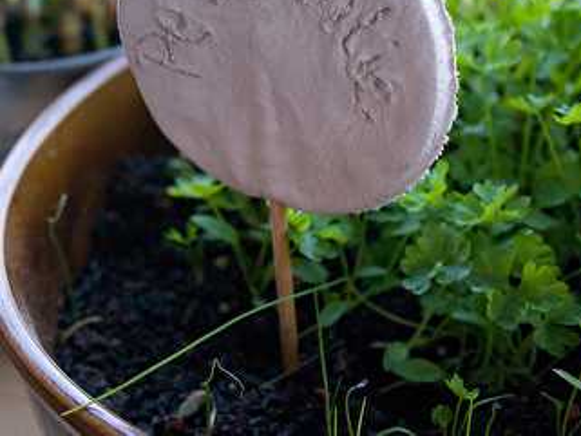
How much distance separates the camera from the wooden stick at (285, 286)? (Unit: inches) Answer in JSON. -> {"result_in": 14.2}
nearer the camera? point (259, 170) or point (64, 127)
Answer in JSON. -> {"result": "point (259, 170)"}
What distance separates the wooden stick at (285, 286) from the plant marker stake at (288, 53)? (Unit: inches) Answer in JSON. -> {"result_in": 2.4}
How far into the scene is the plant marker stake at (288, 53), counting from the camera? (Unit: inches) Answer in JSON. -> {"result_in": 12.8}
